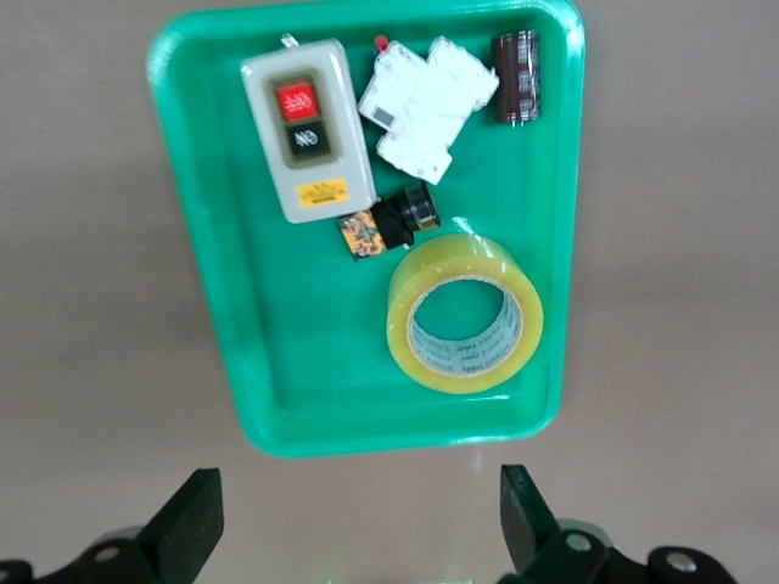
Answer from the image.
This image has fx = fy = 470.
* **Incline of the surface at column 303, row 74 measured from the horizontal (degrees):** 10
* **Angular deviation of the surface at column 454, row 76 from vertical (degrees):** 88
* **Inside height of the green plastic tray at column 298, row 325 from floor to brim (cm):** 2.9
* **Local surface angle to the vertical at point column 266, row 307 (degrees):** 88
